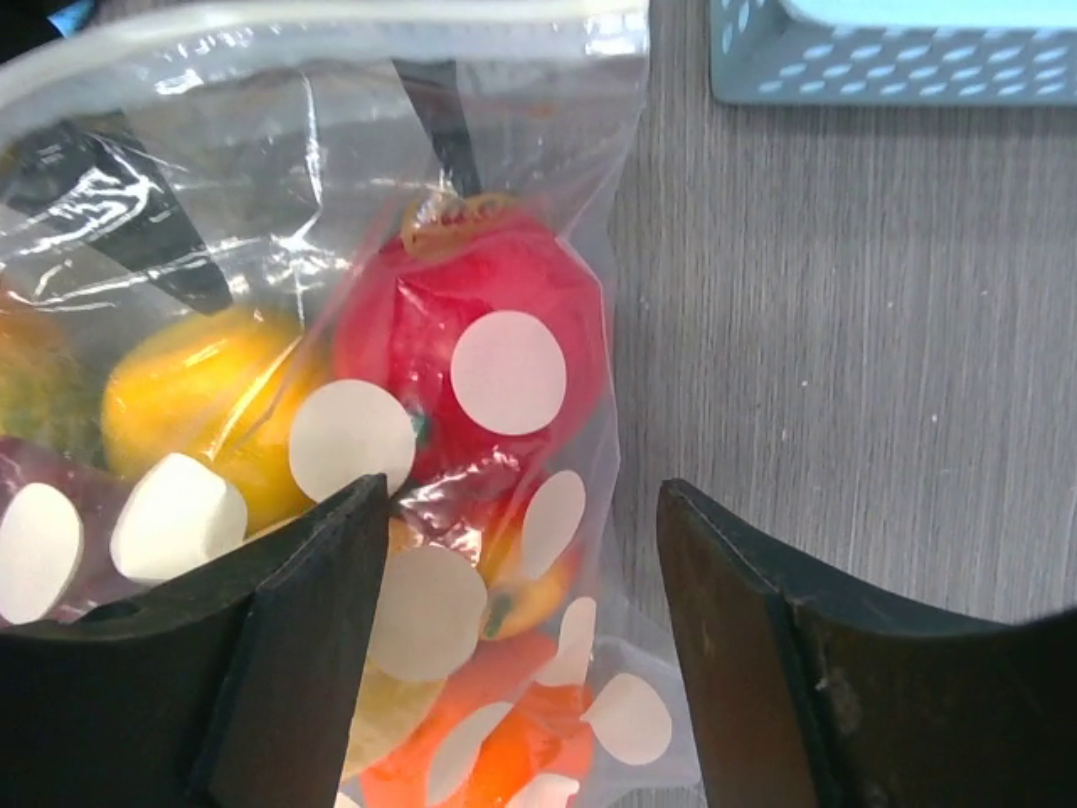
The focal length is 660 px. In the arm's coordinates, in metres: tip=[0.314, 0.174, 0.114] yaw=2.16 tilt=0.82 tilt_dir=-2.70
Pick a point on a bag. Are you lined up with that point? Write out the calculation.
Bag: at (305, 244)
Spot straight below the gripper: (514, 484)
Offset right in the picture ≈ -0.050 m
Offset up in the picture ≈ 0.058 m
Picture right, in the arm's axes = (cos(yaw), sin(yaw)) = (cos(2.16), sin(2.16)) = (-0.556, 0.831)
Picture up, in the arm's axes = (-sin(yaw), cos(yaw)) = (-0.831, -0.556)
Move = offset right · picture right + offset up · picture up = -0.050 · (-0.556, 0.831) + 0.058 · (-0.831, -0.556) = (-0.020, -0.074) m
New position = tip + move = (0.314, 0.174) + (-0.020, -0.074) = (0.294, 0.100) m
Length of the move = √((-0.020)² + (-0.074)²) = 0.077 m
Lined up (within 0.02 m)? 0.077 ≥ 0.02, so no
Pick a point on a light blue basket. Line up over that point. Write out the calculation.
Light blue basket: at (783, 51)
Spot straight below the gripper: (514, 484)
Offset right in the picture ≈ 0.083 m
Offset up in the picture ≈ 0.119 m
Picture right, in the arm's axes = (cos(yaw), sin(yaw)) = (cos(2.16), sin(2.16)) = (-0.556, 0.831)
Picture up, in the arm's axes = (-sin(yaw), cos(yaw)) = (-0.831, -0.556)
Move = offset right · picture right + offset up · picture up = 0.083 · (-0.556, 0.831) + 0.119 · (-0.831, -0.556) = (-0.145, 0.003) m
New position = tip + move = (0.314, 0.174) + (-0.145, 0.003) = (0.169, 0.177) m
Length of the move = √((-0.145)² + 0.003²) = 0.145 m
Lined up before moving (within 0.02 m)? 0.145 ≥ 0.02, so no
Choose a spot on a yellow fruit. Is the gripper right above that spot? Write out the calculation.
Yellow fruit: at (214, 388)
Spot straight below the gripper: (514, 484)
Offset right in the picture ≈ -0.069 m
Offset up in the picture ≈ 0.023 m
Picture right, in the arm's axes = (cos(yaw), sin(yaw)) = (cos(2.16), sin(2.16)) = (-0.556, 0.831)
Picture up, in the arm's axes = (-sin(yaw), cos(yaw)) = (-0.831, -0.556)
Move = offset right · picture right + offset up · picture up = -0.069 · (-0.556, 0.831) + 0.023 · (-0.831, -0.556) = (0.019, -0.070) m
New position = tip + move = (0.314, 0.174) + (0.019, -0.070) = (0.333, 0.104) m
Length of the move = √(0.019² + (-0.070)²) = 0.073 m
Lined up (within 0.02 m)? 0.073 ≥ 0.02, so no
